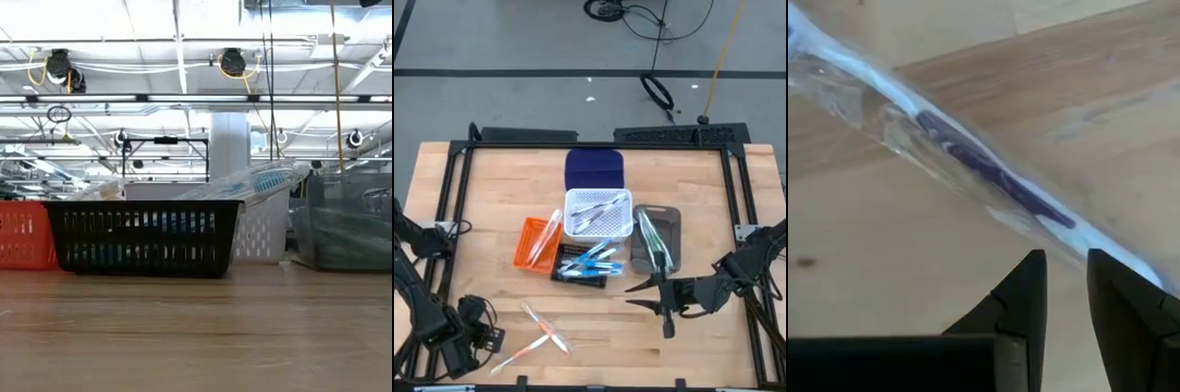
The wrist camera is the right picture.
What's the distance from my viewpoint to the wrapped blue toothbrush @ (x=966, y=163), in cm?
I'd say 12.4 centimetres.
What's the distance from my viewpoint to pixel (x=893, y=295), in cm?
I'd say 14.3 centimetres.
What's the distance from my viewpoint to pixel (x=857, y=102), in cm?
I'd say 11.8 centimetres.
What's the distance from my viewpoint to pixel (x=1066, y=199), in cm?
I'd say 12.8 centimetres.
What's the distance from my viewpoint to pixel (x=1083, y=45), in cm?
I'd say 11.1 centimetres.
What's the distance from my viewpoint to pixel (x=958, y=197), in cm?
I'd say 12.9 centimetres.
